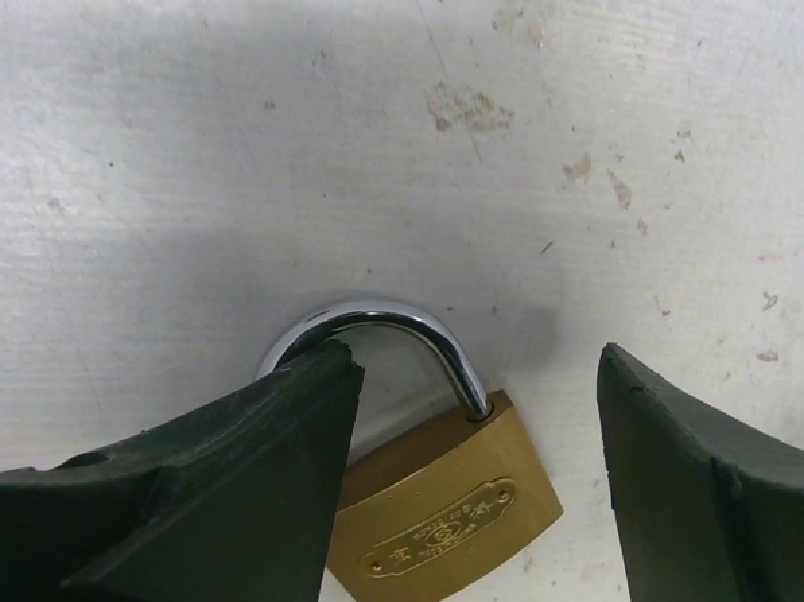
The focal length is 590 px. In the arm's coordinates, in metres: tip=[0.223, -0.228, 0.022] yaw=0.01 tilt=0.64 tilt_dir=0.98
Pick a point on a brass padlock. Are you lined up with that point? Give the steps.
Brass padlock: at (449, 500)
Going straight down, the gripper lands at: (458, 335)
Offset right in the picture ≈ -0.008 m
Offset up in the picture ≈ -0.042 m
Picture right, in the arm's axes = (cos(yaw), sin(yaw)) = (cos(0.01), sin(0.01)) = (1.000, 0.010)
Picture up, in the arm's axes = (-sin(yaw), cos(yaw)) = (-0.010, 1.000)
Move = offset right × picture right + offset up × picture up = -0.008 × (1.000, 0.010) + (-0.042) × (-0.010, 1.000) = (-0.008, -0.042) m
Goal = tip + move = (0.223, -0.228) + (-0.008, -0.042) = (0.215, -0.270) m
Length of the move = √((-0.008)² + (-0.042)²) = 0.043 m
Lined up (within 0.02 m)? 0.043 ≥ 0.02, so no
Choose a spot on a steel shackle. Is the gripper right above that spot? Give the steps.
Steel shackle: at (365, 311)
Going straight down, the gripper lands at: (458, 335)
Offset right in the picture ≈ -0.024 m
Offset up in the picture ≈ 0.011 m
Picture right, in the arm's axes = (cos(yaw), sin(yaw)) = (cos(0.01), sin(0.01)) = (1.000, 0.010)
Picture up, in the arm's axes = (-sin(yaw), cos(yaw)) = (-0.010, 1.000)
Move = offset right × picture right + offset up × picture up = -0.024 × (1.000, 0.010) + 0.011 × (-0.010, 1.000) = (-0.024, 0.011) m
Goal = tip + move = (0.223, -0.228) + (-0.024, 0.011) = (0.199, -0.217) m
Length of the move = √((-0.024)² + 0.011²) = 0.026 m
Lined up (within 0.02 m)? 0.026 ≥ 0.02, so no
